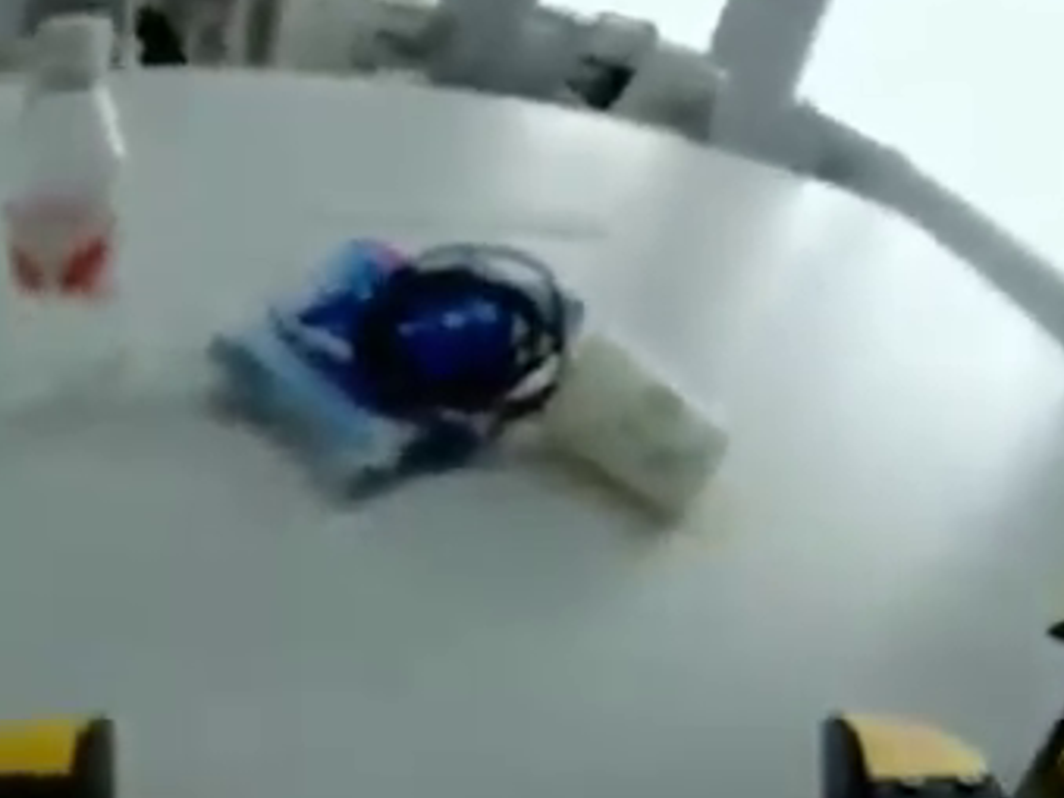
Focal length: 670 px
**Question:** length the white paper cup please
No need to be exact.
**Answer:** 82 mm

**Question:** How far is it from the white paper cup at pixel column 638, row 422 over to the round white table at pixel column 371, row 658? No need to be exact.
**Answer:** 158 mm

**Question:** Before I do anything, I need to know how wide the white paper cup is. No need to be exact.
**Answer:** 56 mm

**Question:** The red label is how far from the camera? No need to be exact.
**Answer:** 227 mm

